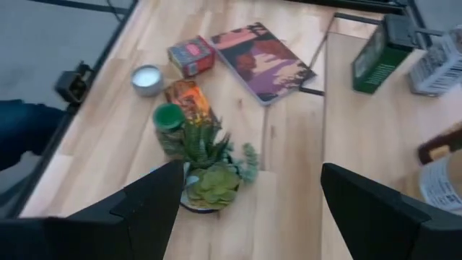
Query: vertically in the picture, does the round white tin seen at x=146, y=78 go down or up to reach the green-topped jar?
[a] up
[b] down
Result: [b] down
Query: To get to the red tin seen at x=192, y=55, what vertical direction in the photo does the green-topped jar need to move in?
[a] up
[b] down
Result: [a] up
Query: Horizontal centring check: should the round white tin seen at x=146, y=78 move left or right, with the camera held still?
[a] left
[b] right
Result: [b] right
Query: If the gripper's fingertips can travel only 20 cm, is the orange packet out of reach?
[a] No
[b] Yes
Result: [b] Yes
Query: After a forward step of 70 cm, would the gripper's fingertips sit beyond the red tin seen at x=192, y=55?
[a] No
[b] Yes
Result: [b] Yes
